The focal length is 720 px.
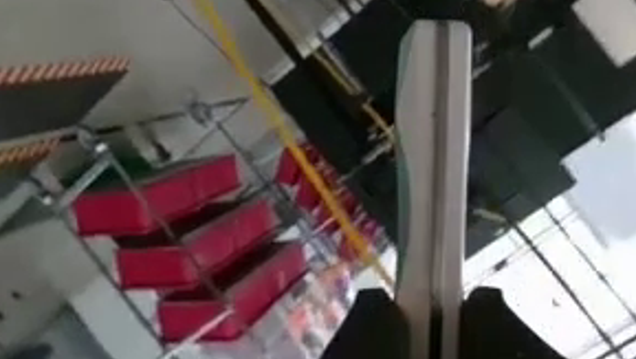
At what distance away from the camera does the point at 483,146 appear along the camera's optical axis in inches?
94.67

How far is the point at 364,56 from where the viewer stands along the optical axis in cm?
277.4

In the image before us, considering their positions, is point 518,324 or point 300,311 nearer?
point 518,324

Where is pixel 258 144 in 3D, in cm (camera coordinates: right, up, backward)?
(-35.7, 21.2, -436.7)

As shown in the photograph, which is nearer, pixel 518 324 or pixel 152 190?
pixel 518 324

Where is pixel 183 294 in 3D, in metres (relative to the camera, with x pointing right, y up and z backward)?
(-0.624, -0.537, -3.339)

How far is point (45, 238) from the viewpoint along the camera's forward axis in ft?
13.84

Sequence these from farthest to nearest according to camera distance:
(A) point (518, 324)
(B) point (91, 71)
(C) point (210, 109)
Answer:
(C) point (210, 109) > (B) point (91, 71) > (A) point (518, 324)

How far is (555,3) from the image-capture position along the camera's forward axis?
2420 millimetres

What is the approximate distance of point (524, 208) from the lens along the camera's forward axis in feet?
7.88

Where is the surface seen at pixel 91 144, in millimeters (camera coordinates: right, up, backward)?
(-1029, 159, -3281)

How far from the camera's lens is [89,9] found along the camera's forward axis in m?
2.34

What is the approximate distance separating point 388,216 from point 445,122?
8.069 feet

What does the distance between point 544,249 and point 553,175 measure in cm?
99.4

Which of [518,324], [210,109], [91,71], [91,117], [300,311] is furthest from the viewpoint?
[210,109]

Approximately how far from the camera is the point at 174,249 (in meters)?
3.25

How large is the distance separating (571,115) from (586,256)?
952 mm

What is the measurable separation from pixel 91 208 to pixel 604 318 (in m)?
2.45

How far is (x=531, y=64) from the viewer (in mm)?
2535

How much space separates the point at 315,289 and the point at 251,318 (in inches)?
19.54

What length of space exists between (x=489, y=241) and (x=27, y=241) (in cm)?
276.2

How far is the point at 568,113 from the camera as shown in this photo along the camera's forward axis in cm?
253.7

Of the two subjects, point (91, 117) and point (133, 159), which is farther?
point (133, 159)
